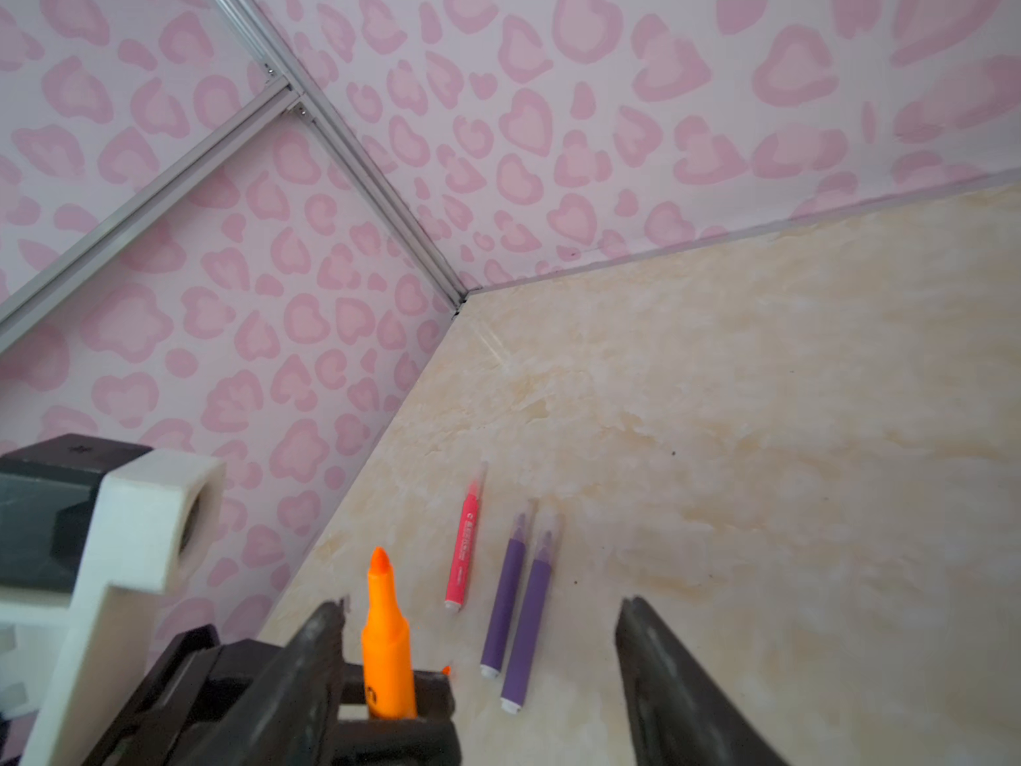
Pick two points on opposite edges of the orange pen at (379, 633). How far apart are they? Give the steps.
Actual size ≈ 1.5 cm
Endpoints: (361, 635), (409, 631)
Apparent size = √((409 − 361)² + (635 − 631)²) = 48 px
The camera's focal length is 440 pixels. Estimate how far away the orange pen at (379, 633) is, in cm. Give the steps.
Distance = focal length × actual size ÷ apparent size = 440 × 1.5 ÷ 48 = 13.8 cm
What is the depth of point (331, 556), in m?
0.55
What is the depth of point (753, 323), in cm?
39.4
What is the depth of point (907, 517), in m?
0.25
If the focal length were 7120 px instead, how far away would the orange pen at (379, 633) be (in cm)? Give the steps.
Distance = focal length × actual size ÷ apparent size = 7120 × 1.5 ÷ 48 = 222.5 cm
